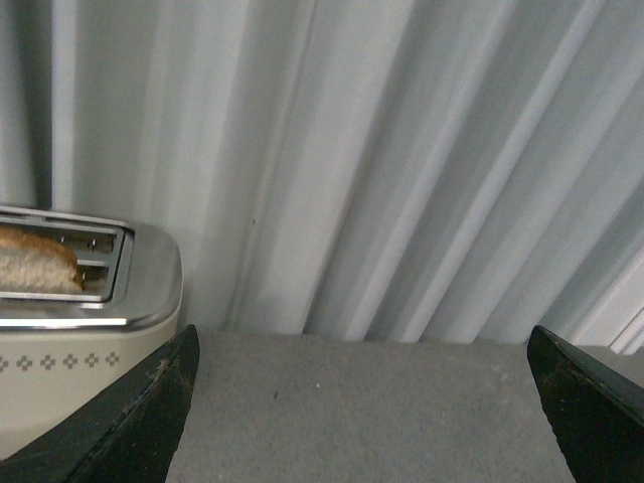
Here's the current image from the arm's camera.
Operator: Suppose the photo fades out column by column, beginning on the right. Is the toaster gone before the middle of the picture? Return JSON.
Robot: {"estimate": "no"}
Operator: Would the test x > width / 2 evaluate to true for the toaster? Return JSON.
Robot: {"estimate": "no"}
